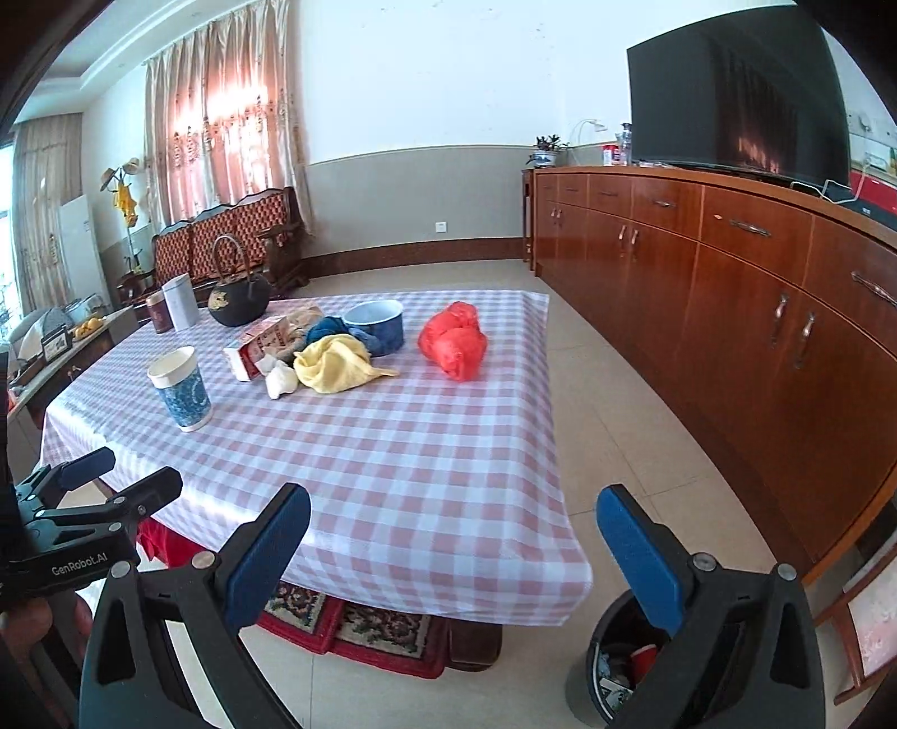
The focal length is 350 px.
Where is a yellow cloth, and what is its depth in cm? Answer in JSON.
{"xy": [334, 363], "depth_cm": 35.2}
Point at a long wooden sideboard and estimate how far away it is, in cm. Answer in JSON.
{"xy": [674, 274], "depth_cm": 87.2}
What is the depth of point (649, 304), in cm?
104.3
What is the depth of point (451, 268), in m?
2.574
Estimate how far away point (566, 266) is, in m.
1.742
